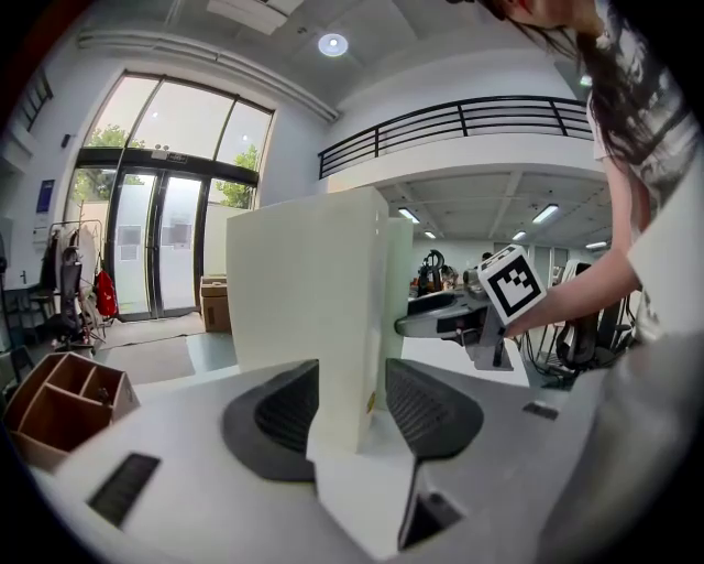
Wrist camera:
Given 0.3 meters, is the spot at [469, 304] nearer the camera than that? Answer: Yes
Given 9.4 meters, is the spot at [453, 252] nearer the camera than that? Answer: Yes
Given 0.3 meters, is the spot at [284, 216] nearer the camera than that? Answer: Yes
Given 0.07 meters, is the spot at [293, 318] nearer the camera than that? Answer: No
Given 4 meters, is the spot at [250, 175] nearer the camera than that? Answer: Yes
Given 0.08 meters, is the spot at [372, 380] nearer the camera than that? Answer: No
